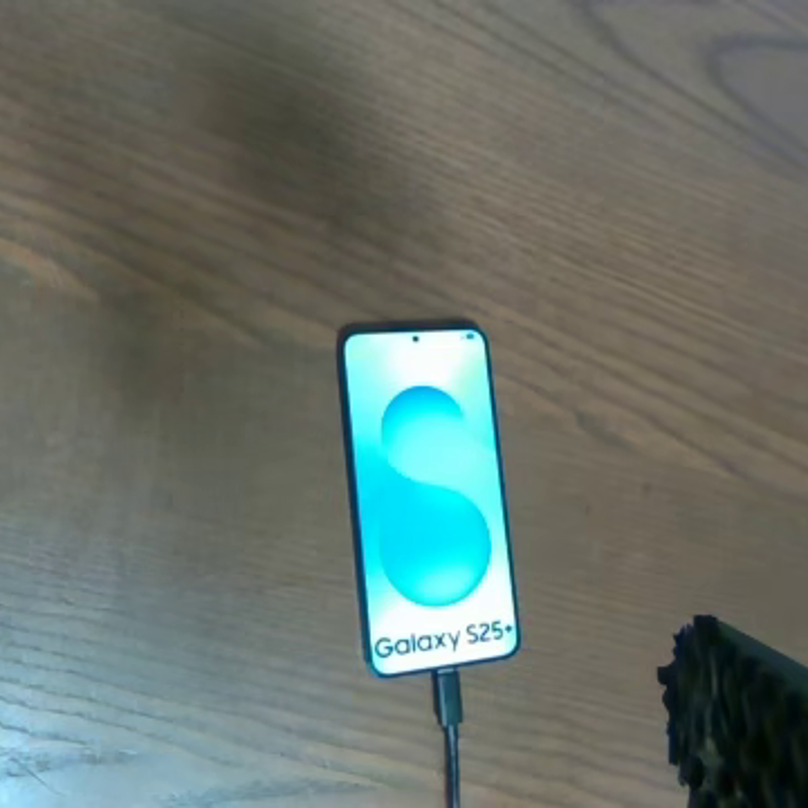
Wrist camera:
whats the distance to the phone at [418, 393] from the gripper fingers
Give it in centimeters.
25.6 cm.
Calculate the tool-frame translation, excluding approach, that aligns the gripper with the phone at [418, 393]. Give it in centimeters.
Right: 4.5 cm; down: 7.5 cm.
